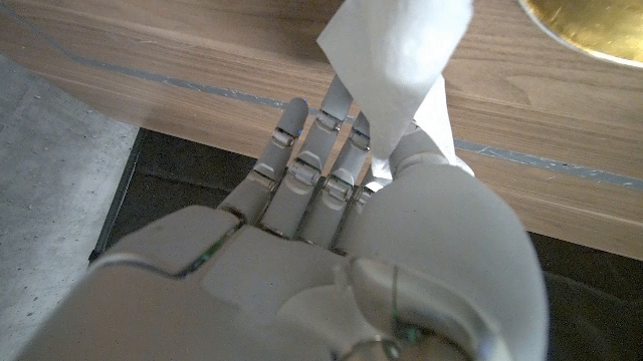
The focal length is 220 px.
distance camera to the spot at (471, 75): 17.6 centimetres
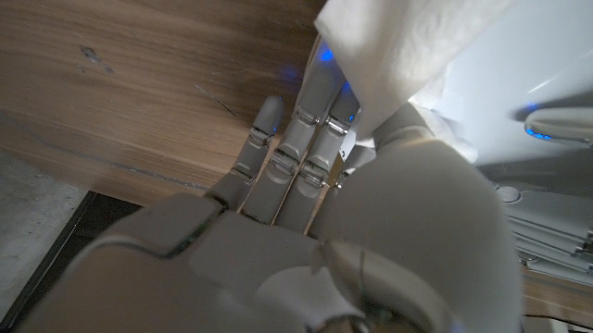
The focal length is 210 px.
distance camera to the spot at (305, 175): 10.4 centimetres
